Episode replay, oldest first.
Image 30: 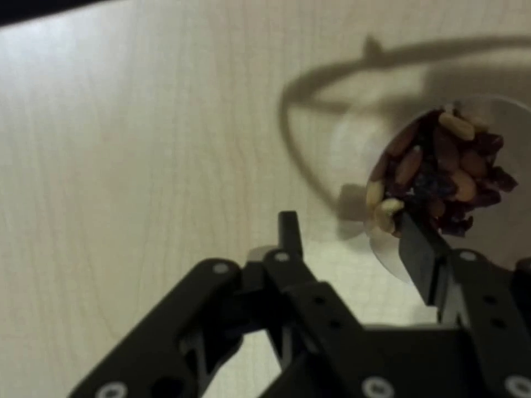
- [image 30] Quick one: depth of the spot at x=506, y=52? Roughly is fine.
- Maybe 9 inches.
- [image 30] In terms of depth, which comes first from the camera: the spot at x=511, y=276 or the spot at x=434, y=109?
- The spot at x=511, y=276 is in front.
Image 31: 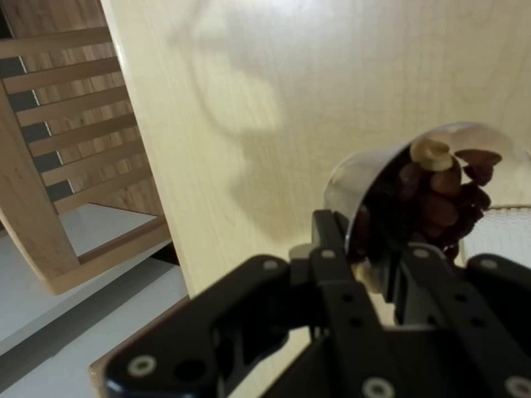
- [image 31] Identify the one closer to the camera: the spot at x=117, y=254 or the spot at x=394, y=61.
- The spot at x=394, y=61 is closer to the camera.
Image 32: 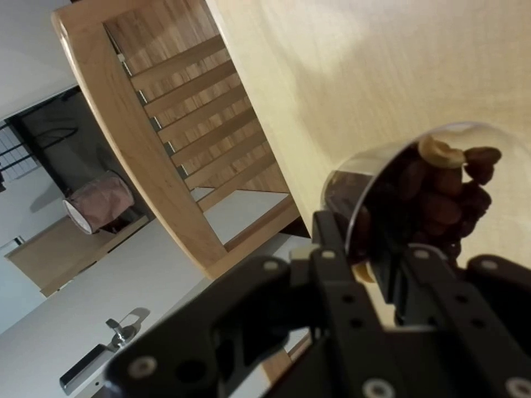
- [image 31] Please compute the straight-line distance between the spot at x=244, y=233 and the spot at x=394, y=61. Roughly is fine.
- ~10 inches
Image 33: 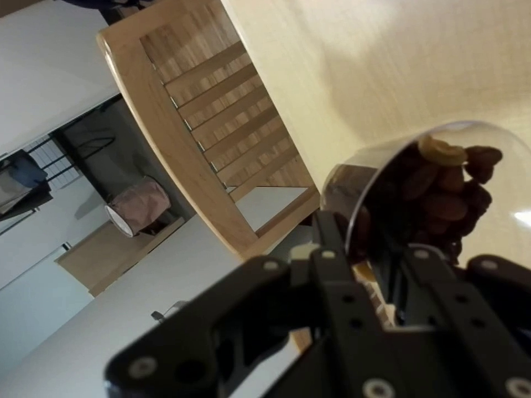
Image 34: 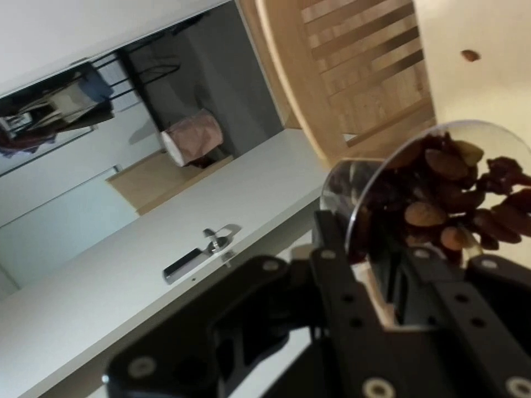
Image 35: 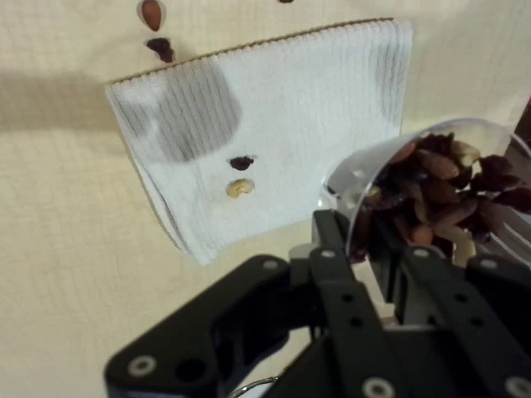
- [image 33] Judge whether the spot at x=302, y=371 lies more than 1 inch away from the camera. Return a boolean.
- true
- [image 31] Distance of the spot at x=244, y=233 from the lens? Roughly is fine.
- 18 inches or so.
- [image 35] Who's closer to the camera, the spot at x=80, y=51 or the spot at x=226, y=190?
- The spot at x=80, y=51, I think.
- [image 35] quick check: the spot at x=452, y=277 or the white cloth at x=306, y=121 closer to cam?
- The spot at x=452, y=277 is the nearer one.
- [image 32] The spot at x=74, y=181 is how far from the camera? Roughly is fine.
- Somewhere near 173 inches.
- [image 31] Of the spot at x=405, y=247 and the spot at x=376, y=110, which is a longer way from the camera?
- My answer is the spot at x=376, y=110.
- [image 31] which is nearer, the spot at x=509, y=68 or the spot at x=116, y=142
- The spot at x=509, y=68 is the nearer one.
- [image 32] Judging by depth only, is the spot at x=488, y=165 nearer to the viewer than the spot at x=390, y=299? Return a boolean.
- false
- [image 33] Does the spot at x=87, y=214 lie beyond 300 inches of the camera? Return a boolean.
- false
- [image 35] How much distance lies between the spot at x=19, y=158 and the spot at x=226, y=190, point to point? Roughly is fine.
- Roughly 6 inches in a straight line.
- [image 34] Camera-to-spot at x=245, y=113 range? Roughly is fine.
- Close to 121 inches.
